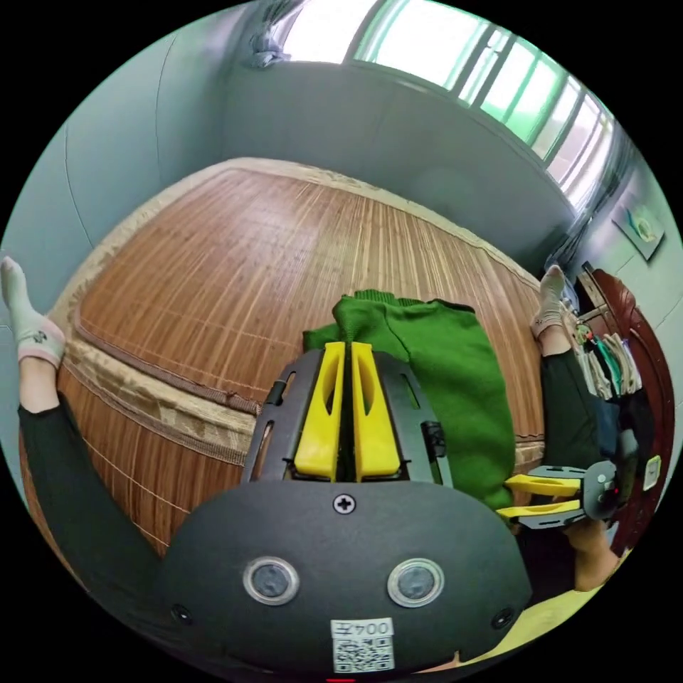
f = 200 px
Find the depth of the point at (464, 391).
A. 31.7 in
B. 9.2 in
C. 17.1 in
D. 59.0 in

B.

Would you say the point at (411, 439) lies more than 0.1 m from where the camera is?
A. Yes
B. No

B.

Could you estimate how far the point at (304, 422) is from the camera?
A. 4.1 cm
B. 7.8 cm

B.

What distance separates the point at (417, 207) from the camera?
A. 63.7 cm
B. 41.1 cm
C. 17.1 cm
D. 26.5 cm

A.

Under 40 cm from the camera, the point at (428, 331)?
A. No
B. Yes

B.

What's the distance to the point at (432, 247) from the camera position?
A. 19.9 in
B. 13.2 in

A.

